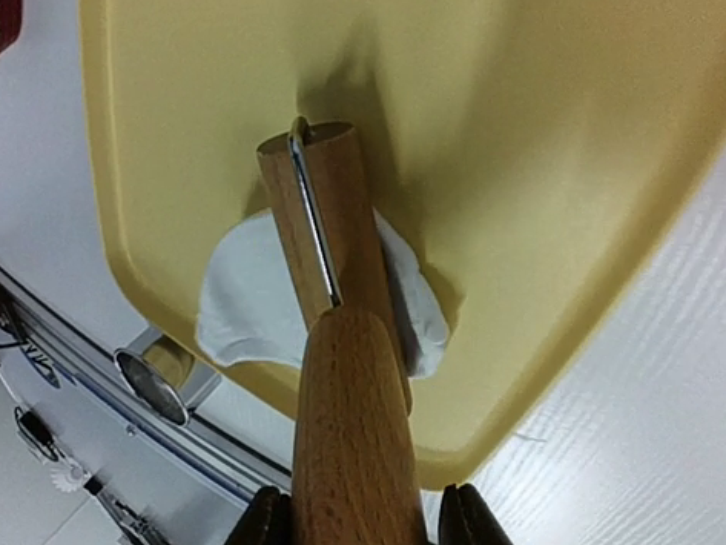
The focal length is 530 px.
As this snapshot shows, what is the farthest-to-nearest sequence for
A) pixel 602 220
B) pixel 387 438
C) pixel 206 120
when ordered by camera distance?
1. pixel 206 120
2. pixel 602 220
3. pixel 387 438

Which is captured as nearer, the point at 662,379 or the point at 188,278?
the point at 662,379

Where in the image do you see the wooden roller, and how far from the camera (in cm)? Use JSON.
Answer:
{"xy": [330, 231], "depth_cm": 14.3}

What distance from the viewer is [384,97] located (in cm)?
14.7

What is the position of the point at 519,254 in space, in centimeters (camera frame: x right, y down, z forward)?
(4.7, -0.5, 15.5)

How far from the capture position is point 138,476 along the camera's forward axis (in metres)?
0.572

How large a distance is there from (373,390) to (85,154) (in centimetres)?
22.5

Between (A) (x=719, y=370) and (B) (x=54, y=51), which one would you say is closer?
(A) (x=719, y=370)

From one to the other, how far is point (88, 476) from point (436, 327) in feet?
2.896

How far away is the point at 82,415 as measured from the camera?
1.820 ft

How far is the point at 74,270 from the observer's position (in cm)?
34.6

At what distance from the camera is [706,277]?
0.127 meters

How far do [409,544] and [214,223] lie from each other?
172 millimetres

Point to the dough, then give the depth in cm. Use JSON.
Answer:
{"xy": [238, 307], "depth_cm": 19.9}

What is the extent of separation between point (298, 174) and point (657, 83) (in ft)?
0.311

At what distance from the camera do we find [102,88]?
20.9 cm

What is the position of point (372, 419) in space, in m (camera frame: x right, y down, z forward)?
(0.002, 0.030, 0.104)

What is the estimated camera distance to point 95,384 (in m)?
0.438

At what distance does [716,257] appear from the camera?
12.3 centimetres
